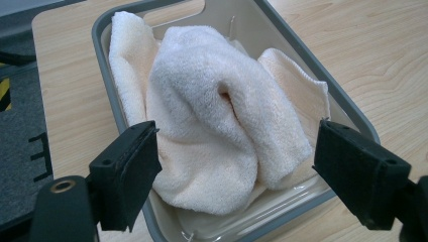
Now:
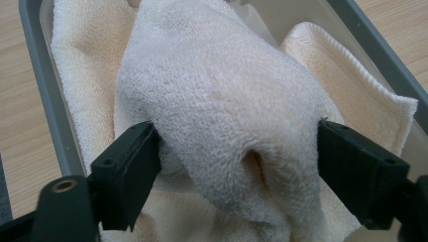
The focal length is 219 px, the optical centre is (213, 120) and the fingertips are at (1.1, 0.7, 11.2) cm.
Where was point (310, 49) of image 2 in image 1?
[275, 65]
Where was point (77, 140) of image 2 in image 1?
[123, 110]
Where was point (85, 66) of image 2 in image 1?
[128, 68]
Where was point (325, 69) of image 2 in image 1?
[285, 77]
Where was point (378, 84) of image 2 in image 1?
[307, 76]
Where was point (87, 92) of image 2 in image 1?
[130, 82]
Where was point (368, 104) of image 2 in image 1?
[307, 92]
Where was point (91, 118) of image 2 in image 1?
[133, 96]
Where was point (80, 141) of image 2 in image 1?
[125, 109]
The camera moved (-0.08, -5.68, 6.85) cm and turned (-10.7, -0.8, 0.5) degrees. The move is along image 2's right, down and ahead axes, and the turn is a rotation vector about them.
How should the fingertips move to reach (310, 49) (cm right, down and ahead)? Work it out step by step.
Match in image 1: (275, 65)
Lens distortion: small
With the camera's turn undone = (275, 65) rotated by (10.7, 0.8, -0.5) degrees = (282, 18)
Disparity in y = 18 - 49 = -31 px
Pixels from centre = 18 - 120 = -102 px
Depth = (focal length * move down - pixels from centre * move ahead) / disparity = (219 * (-5.68) - (-102) * 6.85) / (-31) = (-1243.92 - (-698.7)) / (-31) = -545.22 / (-31) = 17.6 cm
Right of the camera = (x - centre x) * depth / focal length = (310 - 213) * 17.6 / 219 = 7.8 cm
Down from the camera = (y - centre y) * depth / focal length = (49 - 120) * 17.6 / 219 = -5.7 cm
From the fingertips = (right, down, depth) - fingertips = (7.8, -5.7, 17.6) - (1.1, 0.7, 11.2) = (6.7, -6.4, 6.4) cm
Between the fingers? no
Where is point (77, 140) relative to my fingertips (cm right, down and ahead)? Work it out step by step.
Match in image 1: (123, 110)
Lens distortion: small
With the camera's turn undone = (123, 110) rotated by (10.7, 0.8, -0.5) degrees = (124, 69)
Disparity in y = 69 - 140 = -71 px
Pixels from centre = 69 - 120 = -51 px
Depth = (focal length * move down - pixels from centre * move ahead) / disparity = (219 * (-5.68) - (-51) * 6.85) / (-71) = (-1243.92 - (-349.35)) / (-71) = -894.57 / (-71) = 12.6 cm
Right of the camera = (x - centre x) * depth / focal length = (77 - 213) * 12.6 / 219 = -7.8 cm
Down from the camera = (y - centre y) * depth / focal length = (140 - 120) * 12.6 / 219 = 1.2 cm
From the fingertips = (right, down, depth) - fingertips = (-7.8, 1.2, 12.6) - (1.1, 0.7, 11.2) = (-8.9, 0.5, 1.4) cm
Between the fingers? no
